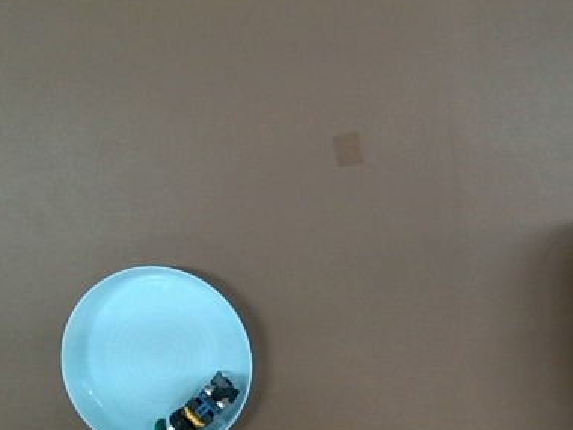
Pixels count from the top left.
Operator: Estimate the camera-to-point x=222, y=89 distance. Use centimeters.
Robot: approx. 56.0 cm
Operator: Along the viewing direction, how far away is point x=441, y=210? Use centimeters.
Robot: approx. 52.7 cm
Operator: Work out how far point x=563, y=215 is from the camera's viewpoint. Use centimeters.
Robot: approx. 51.0 cm
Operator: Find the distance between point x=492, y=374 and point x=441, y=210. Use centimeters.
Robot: approx. 16.1 cm
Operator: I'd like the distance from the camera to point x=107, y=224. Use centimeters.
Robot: approx. 57.7 cm
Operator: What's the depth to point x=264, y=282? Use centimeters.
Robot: approx. 55.3 cm
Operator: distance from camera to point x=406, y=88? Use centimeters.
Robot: approx. 53.3 cm
